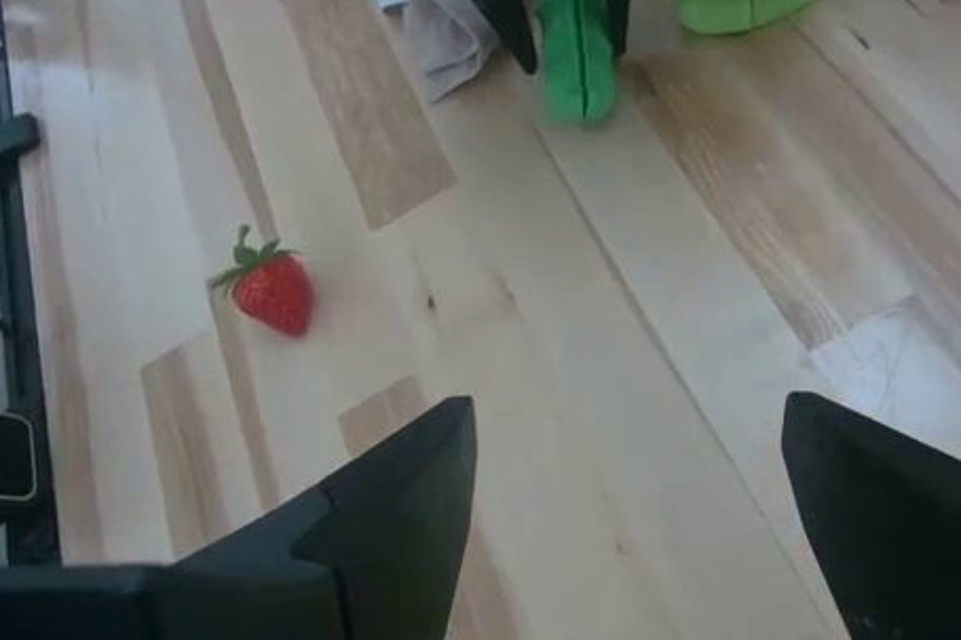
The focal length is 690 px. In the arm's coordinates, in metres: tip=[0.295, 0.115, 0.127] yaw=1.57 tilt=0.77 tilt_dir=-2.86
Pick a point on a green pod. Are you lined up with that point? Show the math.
Green pod: pixel (571, 11)
Going straight down, the gripper lands at: (703, 501)
Gap right in the picture ~ -0.041 m
Gap up in the picture ~ 0.206 m
Picture right, in the arm's axes = (cos(yaw), sin(yaw)) = (cos(1.57), sin(1.57)) = (0.001, 1.000)
Picture up, in the arm's axes = (-sin(yaw), cos(yaw)) = (-1.000, 0.001)
Move = gap right * picture right + gap up * picture up = -0.041 * (0.001, 1.000) + 0.206 * (-1.000, 0.001) = (-0.206, -0.041) m
Target = tip + move = (0.295, 0.115) + (-0.206, -0.041) = (0.089, 0.074) m
Distance to move = sqrt((-0.206)**2 + (-0.041)**2) = 0.210 m
Lined up (within 0.02 m)? 0.210 >= 0.02, so no
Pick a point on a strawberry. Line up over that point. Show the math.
Strawberry: pixel (265, 284)
Going straight down, the gripper lands at: (703, 501)
Gap right in the picture ~ -0.176 m
Gap up in the picture ~ 0.090 m
Picture right, in the arm's axes = (cos(yaw), sin(yaw)) = (cos(1.57), sin(1.57)) = (0.001, 1.000)
Picture up, in the arm's axes = (-sin(yaw), cos(yaw)) = (-1.000, 0.001)
Move = gap right * picture right + gap up * picture up = -0.176 * (0.001, 1.000) + 0.090 * (-1.000, 0.001) = (-0.090, -0.176) m
Target = tip + move = (0.295, 0.115) + (-0.090, -0.176) = (0.205, -0.061) m
Distance to move = sqrt((-0.090)**2 + (-0.176)**2) = 0.198 m
Lined up to begin with (within 0.02 m)? 0.198 >= 0.02, so no
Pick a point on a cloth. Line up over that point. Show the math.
Cloth: pixel (448, 32)
Going straight down, the gripper lands at: (703, 501)
Gap right in the picture ~ -0.107 m
Gap up in the picture ~ 0.221 m
Picture right, in the arm's axes = (cos(yaw), sin(yaw)) = (cos(1.57), sin(1.57)) = (0.001, 1.000)
Picture up, in the arm's axes = (-sin(yaw), cos(yaw)) = (-1.000, 0.001)
Move = gap right * picture right + gap up * picture up = -0.107 * (0.001, 1.000) + 0.221 * (-1.000, 0.001) = (-0.221, -0.107) m
Target = tip + move = (0.295, 0.115) + (-0.221, -0.107) = (0.074, 0.008) m
Distance to move = sqrt((-0.221)**2 + (-0.107)**2) = 0.246 m
Lined up to begin with (within 0.02 m)? 0.246 >= 0.02, so no
